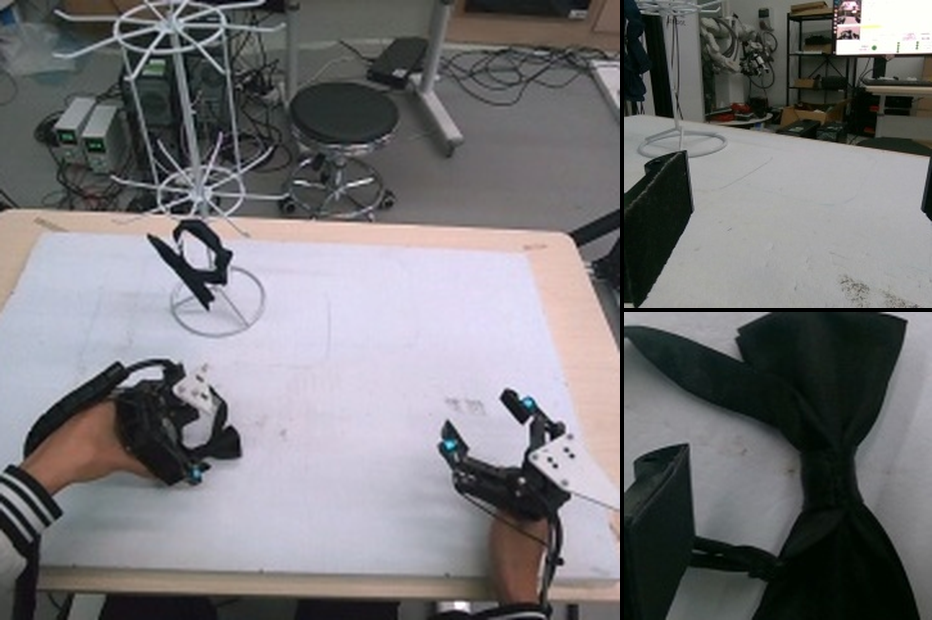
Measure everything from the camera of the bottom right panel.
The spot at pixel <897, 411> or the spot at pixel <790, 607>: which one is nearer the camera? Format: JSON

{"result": "spot at pixel <790, 607>"}

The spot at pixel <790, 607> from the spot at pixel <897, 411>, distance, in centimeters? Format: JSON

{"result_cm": 6.4}

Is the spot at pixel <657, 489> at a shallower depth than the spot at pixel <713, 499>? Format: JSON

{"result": true}

